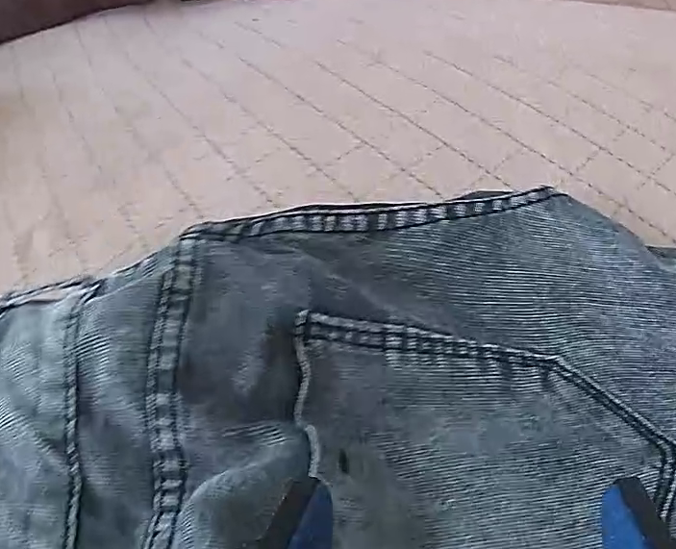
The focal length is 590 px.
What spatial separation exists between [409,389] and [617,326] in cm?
8.5

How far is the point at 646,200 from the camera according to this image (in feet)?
0.920

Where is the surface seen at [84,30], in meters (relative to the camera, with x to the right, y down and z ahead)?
(-0.268, -0.247, 0.532)

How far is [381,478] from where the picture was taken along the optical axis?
0.176 metres

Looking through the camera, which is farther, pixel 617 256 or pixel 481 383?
pixel 617 256

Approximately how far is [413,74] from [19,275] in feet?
0.910

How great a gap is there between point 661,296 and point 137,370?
0.659ft

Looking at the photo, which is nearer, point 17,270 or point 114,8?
point 17,270

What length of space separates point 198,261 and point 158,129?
0.199 m

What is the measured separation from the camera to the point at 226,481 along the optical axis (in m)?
0.169

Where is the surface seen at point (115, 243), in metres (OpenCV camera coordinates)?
(-0.120, -0.018, 0.304)

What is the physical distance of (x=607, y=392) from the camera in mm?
189

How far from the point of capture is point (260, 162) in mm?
336

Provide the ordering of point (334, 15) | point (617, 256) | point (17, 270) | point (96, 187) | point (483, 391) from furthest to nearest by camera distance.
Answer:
point (334, 15) > point (96, 187) > point (17, 270) > point (617, 256) > point (483, 391)

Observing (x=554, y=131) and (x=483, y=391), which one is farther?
(x=554, y=131)

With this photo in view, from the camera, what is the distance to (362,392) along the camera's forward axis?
0.196 metres

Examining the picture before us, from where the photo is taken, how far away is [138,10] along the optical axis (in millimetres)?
548

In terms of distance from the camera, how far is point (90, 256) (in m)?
0.301

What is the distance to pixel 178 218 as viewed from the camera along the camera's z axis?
311 millimetres

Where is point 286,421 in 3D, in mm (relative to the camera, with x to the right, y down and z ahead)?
(-17, 46, 186)

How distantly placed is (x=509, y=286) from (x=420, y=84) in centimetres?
20.3

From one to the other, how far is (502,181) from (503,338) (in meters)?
0.119

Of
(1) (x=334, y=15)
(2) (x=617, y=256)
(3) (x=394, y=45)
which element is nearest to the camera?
(2) (x=617, y=256)
